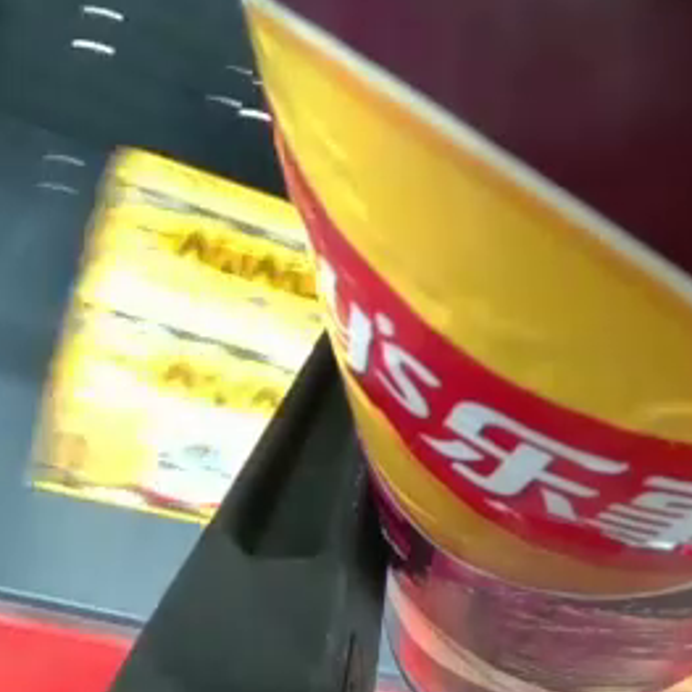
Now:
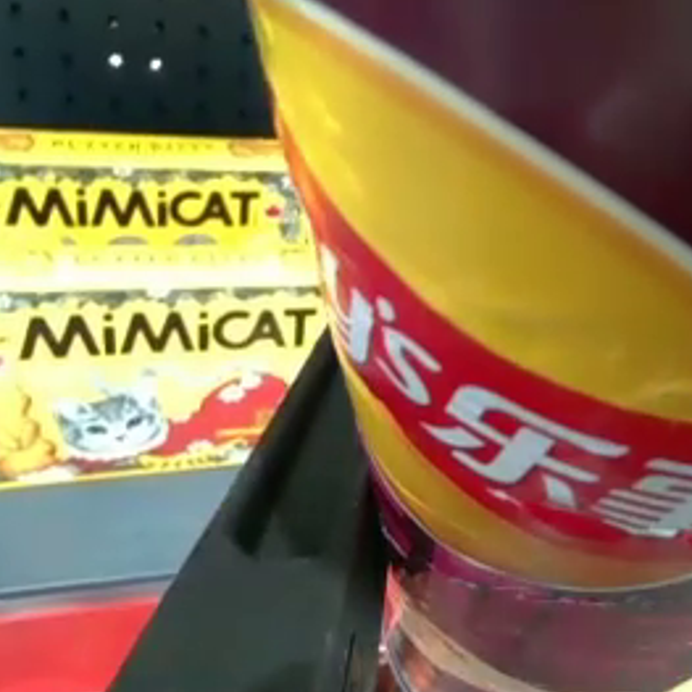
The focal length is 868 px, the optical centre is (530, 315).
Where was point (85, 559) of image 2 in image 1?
[127, 589]
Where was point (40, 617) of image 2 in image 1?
[70, 634]
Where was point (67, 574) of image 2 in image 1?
[106, 599]
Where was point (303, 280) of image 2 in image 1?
hidden
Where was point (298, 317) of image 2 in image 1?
hidden
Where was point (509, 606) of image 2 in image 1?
on the gripper
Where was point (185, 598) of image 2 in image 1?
on the gripper
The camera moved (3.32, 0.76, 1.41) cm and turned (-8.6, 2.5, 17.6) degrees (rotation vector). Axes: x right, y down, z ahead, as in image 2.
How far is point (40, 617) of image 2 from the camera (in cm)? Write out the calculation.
Same point in image 1: (70, 634)
Lens distortion: small
Without the rotation = (70, 634) rotated by (8.6, -2.5, -17.6) degrees = (143, 623)
Parallax in x = 143 - 40 = 103 px
Pixels from centre = 143 - 530 = -387 px
Depth = (focal length × move right - pixels from centre × move ahead) / parallax = (868 × 3.32 - (-387) × 1.41) / 103 = (2881.76 - (-545.67)) / 103 = 3427.43 / 103 = 33.3 cm
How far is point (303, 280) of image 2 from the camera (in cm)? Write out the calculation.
Same point in image 1: hidden, so can't triangulate
Depth ≈ 35.7 cm
